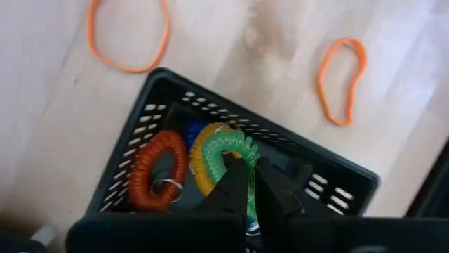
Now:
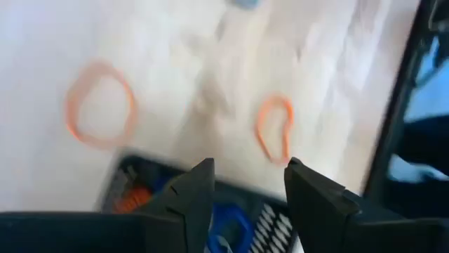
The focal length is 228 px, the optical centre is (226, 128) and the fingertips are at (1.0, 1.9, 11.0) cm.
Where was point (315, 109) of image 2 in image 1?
[394, 62]
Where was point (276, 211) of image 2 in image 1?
[329, 180]
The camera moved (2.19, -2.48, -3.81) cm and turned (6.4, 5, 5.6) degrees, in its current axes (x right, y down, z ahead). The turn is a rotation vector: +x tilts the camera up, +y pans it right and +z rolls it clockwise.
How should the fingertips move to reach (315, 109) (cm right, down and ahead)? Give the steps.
Match in image 1: (394, 62)
Lens distortion: small
With the camera's turn undone = (394, 62) rotated by (-6.4, -5, -5.6) degrees = (356, 78)
Parallax in x = 356 − 315 = 41 px
Pixels from centre = 356 − 226 = 130 px
Depth = (focal length × move right − pixels from centre × move ahead) / parallax = (228 × 2.19 − 130 × (-3.81)) / 41 = (499.32 − (-495.3)) / 41 = 994.62 / 41 = 24.3 cm
Right of the camera = (x − centre x) × depth / focal length = (315 − 226) × 24.3 / 228 = 9.5 cm
Down from the camera = (y − centre y) × depth / focal length = (109 − 128) × 24.3 / 228 = -2.0 cm
From the fingertips = (right, down, depth) − fingertips = (9.5, -2.0, 24.3) − (1.0, 1.9, 11.0) = (8.5, -3.9, 13.3) cm
Between the fingers? no
